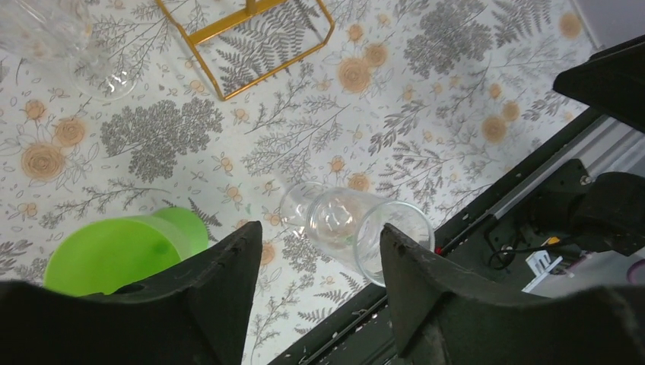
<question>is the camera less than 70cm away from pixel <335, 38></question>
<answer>yes</answer>
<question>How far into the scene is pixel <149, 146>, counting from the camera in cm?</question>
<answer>36.8cm</answer>
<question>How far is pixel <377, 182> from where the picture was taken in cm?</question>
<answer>42.9cm</answer>
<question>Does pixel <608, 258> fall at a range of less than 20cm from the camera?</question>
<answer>no</answer>
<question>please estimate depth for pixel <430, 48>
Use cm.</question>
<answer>44.8cm</answer>
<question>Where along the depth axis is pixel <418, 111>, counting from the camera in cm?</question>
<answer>44.3cm</answer>
